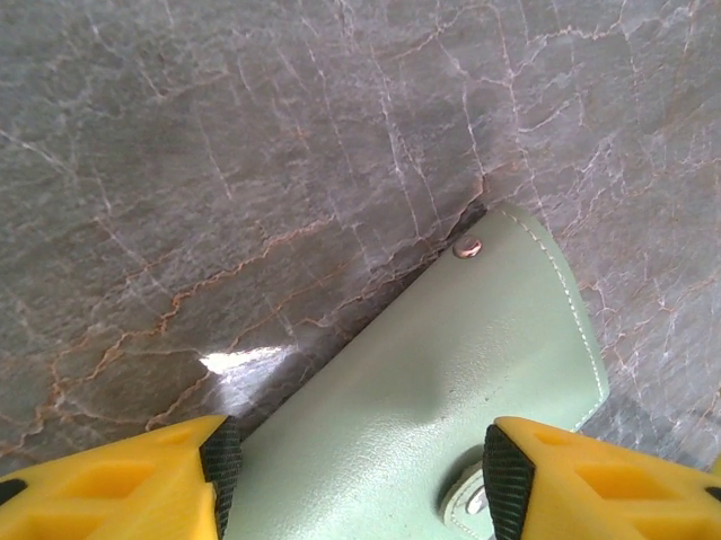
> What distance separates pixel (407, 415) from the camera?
Around 99 millimeters
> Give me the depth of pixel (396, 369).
Around 98 millimeters
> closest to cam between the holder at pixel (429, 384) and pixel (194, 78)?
Pixel (194, 78)
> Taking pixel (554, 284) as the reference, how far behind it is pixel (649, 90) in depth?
Around 27 millimeters
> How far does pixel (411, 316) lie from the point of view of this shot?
Around 101 millimeters
